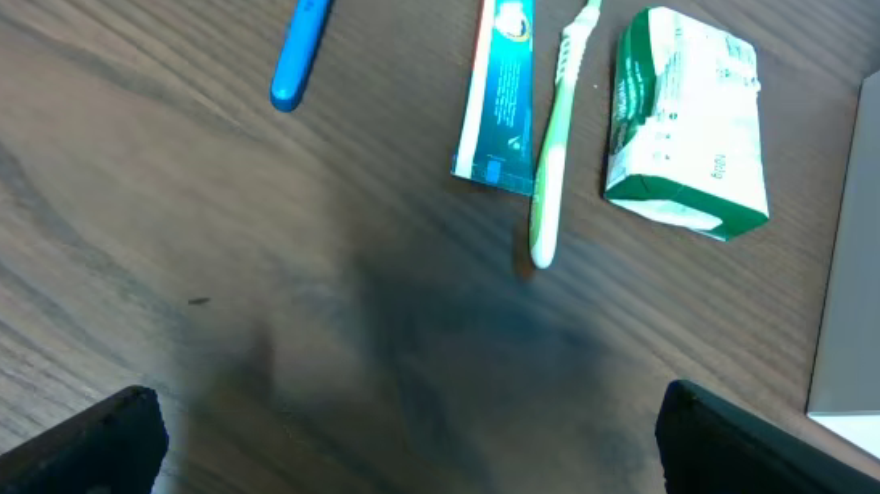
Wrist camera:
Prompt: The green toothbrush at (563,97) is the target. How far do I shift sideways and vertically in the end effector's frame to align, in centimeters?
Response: In the tool frame, pointing the fingers straight at the green toothbrush at (563,97) calls for a shift of 6.9 cm right and 2.5 cm up.

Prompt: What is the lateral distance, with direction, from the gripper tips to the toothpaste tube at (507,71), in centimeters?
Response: Looks like 4.4 cm right.

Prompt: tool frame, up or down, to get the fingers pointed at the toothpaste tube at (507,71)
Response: In the end effector's frame, the vertical direction toward the toothpaste tube at (507,71) is up.

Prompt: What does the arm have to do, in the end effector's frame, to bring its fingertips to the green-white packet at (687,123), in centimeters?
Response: You'd move 10.8 cm right, 2.2 cm up and 11.8 cm forward.

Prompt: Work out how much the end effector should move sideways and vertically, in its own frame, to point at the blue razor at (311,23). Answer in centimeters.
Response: The alignment correction needed for the blue razor at (311,23) in the gripper's frame is 3.3 cm left and 5.4 cm up.

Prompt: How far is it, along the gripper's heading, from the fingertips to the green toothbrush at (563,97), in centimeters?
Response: 14.7 cm in the pointing direction.

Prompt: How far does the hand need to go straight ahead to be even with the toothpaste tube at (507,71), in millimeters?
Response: Still 144 mm.

